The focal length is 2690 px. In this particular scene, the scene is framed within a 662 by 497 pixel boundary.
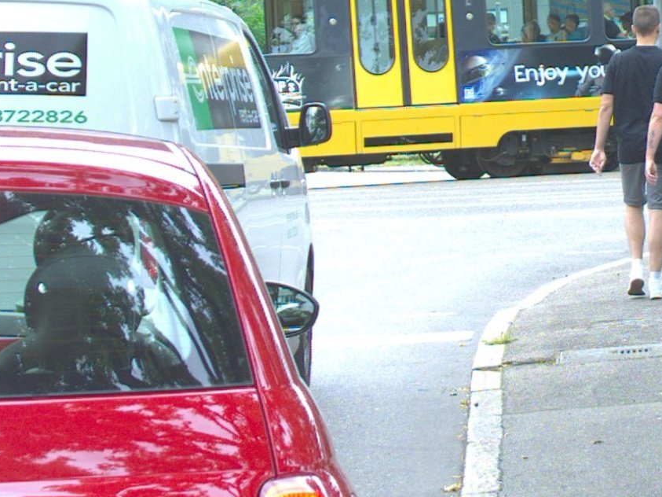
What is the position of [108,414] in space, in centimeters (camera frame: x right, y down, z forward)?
(-34, 25, 419)

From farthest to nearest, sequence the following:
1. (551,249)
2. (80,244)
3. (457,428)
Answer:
1. (551,249)
2. (457,428)
3. (80,244)

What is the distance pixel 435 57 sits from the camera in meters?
35.6

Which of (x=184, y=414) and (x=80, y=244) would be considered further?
(x=80, y=244)

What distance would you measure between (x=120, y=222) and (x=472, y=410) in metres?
8.39

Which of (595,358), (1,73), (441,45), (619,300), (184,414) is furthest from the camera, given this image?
(441,45)

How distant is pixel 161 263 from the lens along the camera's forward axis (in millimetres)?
4476

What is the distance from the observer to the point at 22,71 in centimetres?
908

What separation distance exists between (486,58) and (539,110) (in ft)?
3.33

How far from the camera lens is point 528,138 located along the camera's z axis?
36.3 meters

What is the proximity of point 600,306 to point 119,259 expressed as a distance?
12094 mm

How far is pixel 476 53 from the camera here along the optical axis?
118 feet

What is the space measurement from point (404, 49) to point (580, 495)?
26227 mm

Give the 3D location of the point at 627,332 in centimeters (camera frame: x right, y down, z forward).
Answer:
(161, 45, 1460)

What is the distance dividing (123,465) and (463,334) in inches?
484

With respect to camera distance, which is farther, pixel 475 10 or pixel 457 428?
pixel 475 10

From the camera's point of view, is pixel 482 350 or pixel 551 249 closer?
pixel 482 350

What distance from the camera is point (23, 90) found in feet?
29.9

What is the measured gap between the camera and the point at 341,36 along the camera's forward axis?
35293 millimetres

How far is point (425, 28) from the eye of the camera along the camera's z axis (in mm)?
37605

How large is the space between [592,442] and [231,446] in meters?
6.59

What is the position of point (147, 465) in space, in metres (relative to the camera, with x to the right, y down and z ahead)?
(-0.29, 0.34, 4.30)

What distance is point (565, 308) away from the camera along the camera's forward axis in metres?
17.0
